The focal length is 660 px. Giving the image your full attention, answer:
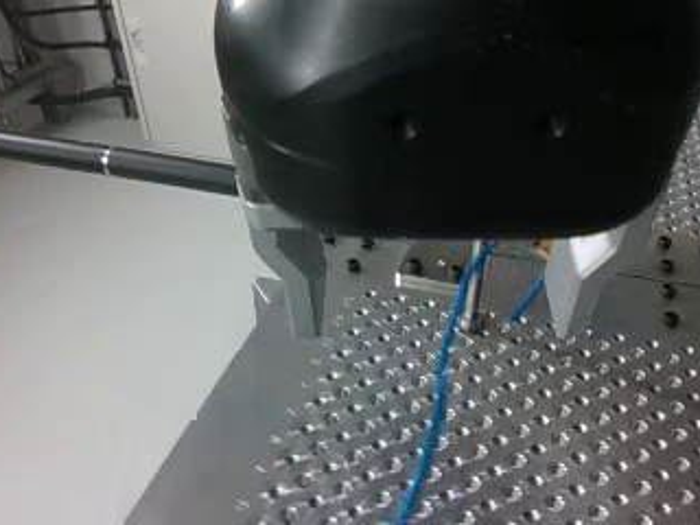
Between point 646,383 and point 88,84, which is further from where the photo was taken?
point 88,84

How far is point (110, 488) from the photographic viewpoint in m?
1.18

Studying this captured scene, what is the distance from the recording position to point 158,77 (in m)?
1.92

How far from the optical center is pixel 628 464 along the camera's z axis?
0.33m

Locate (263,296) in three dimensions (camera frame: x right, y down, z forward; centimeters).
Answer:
(-6.1, 2.4, 47.7)

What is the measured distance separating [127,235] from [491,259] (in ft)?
4.83

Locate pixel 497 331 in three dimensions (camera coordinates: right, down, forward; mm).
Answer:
(93, 43, 414)

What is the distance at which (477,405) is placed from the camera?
36.6cm

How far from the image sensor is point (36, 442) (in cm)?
126.2

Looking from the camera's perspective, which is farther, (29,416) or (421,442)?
(29,416)

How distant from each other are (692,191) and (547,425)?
1.001ft

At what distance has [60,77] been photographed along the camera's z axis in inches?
88.09

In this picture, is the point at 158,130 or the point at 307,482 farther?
the point at 158,130

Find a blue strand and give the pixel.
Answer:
[440, 403]

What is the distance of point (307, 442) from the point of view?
0.35m

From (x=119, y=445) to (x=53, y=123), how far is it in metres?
1.40

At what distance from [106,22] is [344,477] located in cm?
209.4

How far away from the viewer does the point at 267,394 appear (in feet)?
1.23
